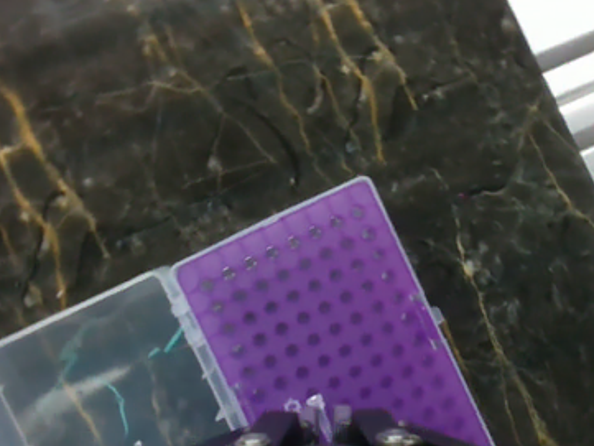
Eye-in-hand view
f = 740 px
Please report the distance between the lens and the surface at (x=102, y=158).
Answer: 31.2 cm
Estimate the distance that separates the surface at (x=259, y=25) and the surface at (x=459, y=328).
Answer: 15.9 cm
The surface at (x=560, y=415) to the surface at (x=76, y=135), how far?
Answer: 24.4 cm
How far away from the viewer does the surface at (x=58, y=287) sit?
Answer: 31.0 cm
